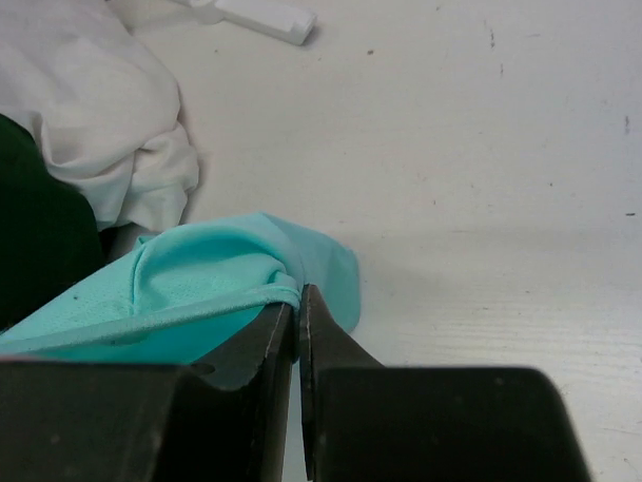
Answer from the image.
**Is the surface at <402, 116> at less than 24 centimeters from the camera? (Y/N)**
N

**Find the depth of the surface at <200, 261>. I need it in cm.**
In this image, the depth of the surface at <200, 261> is roughly 15.9 centimeters.

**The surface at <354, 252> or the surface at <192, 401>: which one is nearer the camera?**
In the comparison between the surface at <354, 252> and the surface at <192, 401>, the closer to the camera is the surface at <192, 401>.

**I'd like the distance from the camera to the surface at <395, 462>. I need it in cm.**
The estimated depth of the surface at <395, 462> from the camera is 2.9 centimeters.

